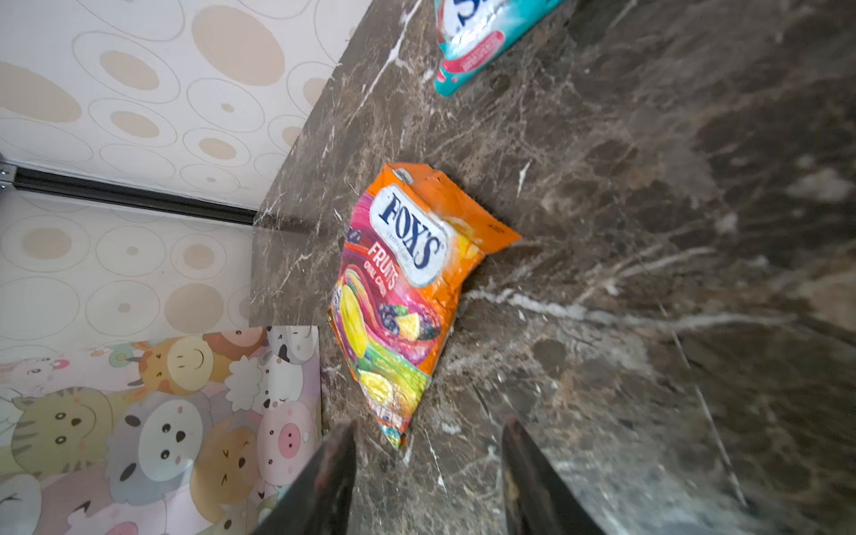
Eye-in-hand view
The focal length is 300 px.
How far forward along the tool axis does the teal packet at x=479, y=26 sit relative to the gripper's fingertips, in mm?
That'd be 117 mm.
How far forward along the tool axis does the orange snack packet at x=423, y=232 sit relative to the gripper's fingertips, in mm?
That'd be 104 mm.
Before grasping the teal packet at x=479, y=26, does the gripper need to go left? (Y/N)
N
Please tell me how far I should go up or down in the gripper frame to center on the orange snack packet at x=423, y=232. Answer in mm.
Move 24 mm up.
